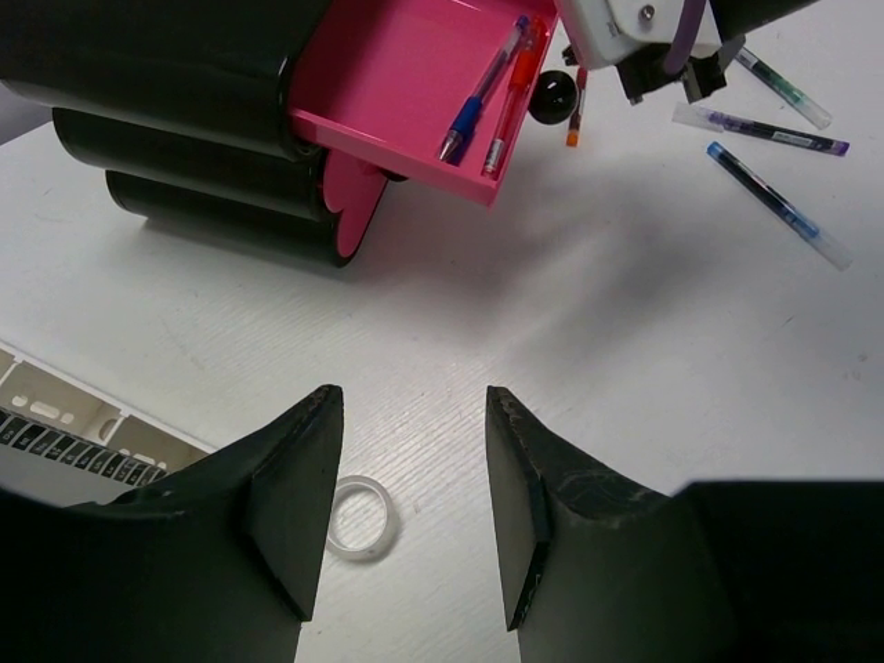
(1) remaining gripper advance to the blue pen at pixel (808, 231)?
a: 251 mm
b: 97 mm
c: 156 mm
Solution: a
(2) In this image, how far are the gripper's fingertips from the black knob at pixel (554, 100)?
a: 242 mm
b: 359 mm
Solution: a
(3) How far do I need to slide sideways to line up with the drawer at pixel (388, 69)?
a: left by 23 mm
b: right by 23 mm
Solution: a
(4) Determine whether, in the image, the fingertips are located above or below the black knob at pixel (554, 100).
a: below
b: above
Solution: a
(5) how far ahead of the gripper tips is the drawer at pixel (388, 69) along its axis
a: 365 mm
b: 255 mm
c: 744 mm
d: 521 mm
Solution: b
